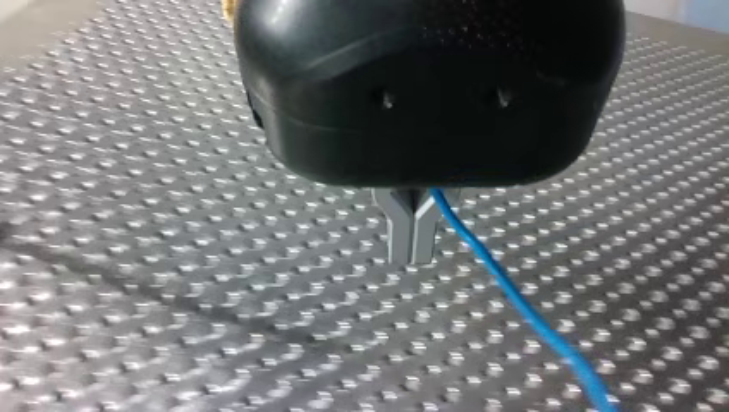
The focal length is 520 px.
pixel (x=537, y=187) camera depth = 0.374 m
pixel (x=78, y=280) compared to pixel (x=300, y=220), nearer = pixel (x=78, y=280)
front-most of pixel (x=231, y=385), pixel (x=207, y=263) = pixel (x=231, y=385)
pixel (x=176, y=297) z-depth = 0.276 m
